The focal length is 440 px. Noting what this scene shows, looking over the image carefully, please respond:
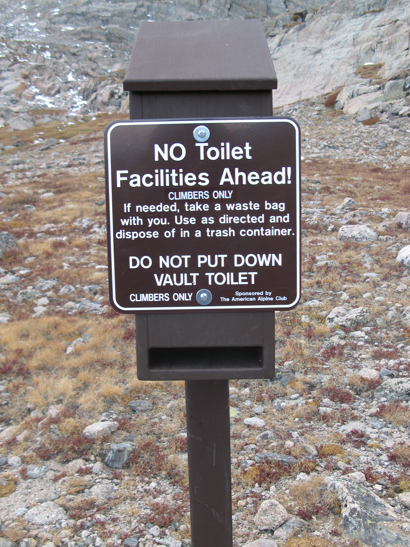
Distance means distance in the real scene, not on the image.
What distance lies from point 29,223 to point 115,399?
30.5 feet

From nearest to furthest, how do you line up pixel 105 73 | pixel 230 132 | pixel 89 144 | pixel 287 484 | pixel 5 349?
pixel 230 132 < pixel 287 484 < pixel 5 349 < pixel 89 144 < pixel 105 73

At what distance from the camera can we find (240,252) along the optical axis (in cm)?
184

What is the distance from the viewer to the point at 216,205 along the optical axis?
71.1 inches

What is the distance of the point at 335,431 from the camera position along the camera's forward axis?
431cm

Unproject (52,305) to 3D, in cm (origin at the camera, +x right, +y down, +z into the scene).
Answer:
(-265, 55, 764)

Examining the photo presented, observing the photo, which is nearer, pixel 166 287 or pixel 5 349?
pixel 166 287

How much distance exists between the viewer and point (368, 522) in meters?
3.28

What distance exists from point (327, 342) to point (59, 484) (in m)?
3.65

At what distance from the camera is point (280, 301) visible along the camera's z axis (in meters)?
1.86

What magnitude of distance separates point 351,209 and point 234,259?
10990 mm

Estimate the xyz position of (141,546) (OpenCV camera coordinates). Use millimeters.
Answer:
(-460, 1980, 3292)

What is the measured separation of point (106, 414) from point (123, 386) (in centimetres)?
52

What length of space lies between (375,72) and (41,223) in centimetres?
3100

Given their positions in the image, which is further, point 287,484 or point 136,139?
point 287,484

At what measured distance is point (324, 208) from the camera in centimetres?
1217

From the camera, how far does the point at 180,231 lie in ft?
5.99

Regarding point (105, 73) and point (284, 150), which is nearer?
point (284, 150)

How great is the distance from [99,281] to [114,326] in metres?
2.01

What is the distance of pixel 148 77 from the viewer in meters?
1.71

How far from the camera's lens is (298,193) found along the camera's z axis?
5.95 ft

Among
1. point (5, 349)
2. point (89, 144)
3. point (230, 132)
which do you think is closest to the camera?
point (230, 132)

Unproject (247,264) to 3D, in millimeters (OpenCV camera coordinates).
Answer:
(178, -38, 1842)
